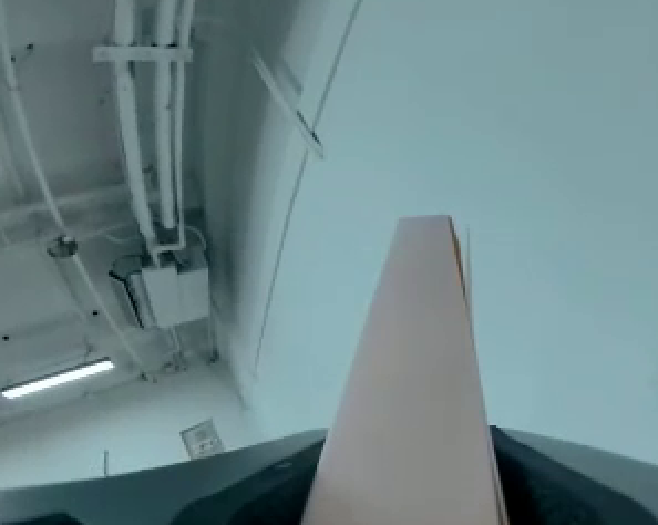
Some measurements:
> Distance from camera to the spot at column 601, row 280: does it exceed 0.23 metres?
Yes.
> Please report the distance between the lens and the spot at column 625, row 384.
0.300 metres.
> What depth would a depth sensor at the camera report for the spot at column 543, row 127?
0.347 metres.
> As seen in the photo, which lies farther from the camera: the spot at column 499, row 60 or the spot at column 617, row 366?
The spot at column 499, row 60.
> need distance the spot at column 617, row 366 to the spot at column 499, row 60
0.449 metres.
> Give me the direct distance from the spot at column 601, row 280 to the spot at column 625, row 384.
0.145 metres.
> Of the spot at column 628, row 12 and the spot at column 581, row 402, which one is farther from the camera?
The spot at column 581, row 402.
> Estimate the real-world distance between the spot at column 543, row 127 and the spot at column 581, row 402.
0.388 metres.
